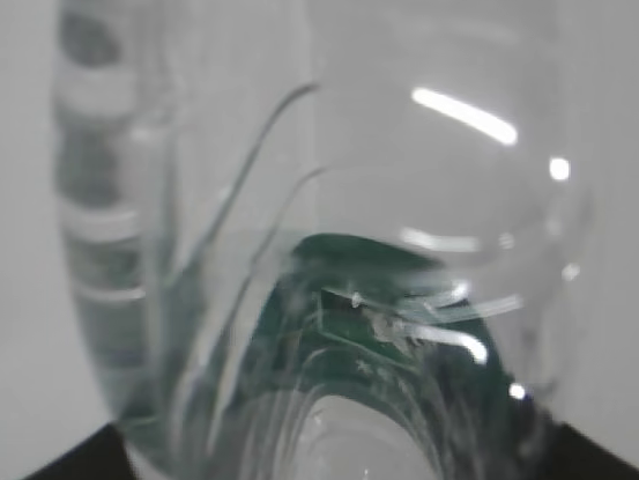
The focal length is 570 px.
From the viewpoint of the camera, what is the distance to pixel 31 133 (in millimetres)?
208

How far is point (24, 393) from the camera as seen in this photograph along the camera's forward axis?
0.211 meters

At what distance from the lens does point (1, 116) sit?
0.636 feet

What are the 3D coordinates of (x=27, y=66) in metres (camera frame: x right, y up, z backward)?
(-0.103, 0.061, -0.204)

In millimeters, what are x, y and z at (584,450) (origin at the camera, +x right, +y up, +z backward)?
(35, -28, -75)

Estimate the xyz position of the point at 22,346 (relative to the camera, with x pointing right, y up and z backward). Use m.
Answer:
(-0.106, -0.038, -0.209)

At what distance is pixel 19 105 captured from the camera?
0.201 meters

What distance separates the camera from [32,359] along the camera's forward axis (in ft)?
0.703

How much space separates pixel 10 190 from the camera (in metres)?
0.200

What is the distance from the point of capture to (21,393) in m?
0.209

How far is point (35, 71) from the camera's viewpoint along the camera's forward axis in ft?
0.684

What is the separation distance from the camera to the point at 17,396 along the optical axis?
207 millimetres
